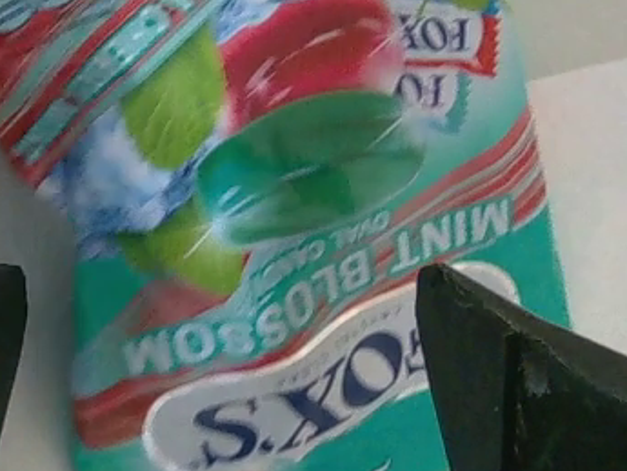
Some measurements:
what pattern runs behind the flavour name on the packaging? wavy red and pale stripes
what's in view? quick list a teal candy packet, dark gripper fingers, pale surface
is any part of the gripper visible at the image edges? yes, dark fingers at left and right
Checking: how far is the teal mint packet located at (x=286, y=213) from the spot at (x=364, y=297)? Round it. 3 cm.
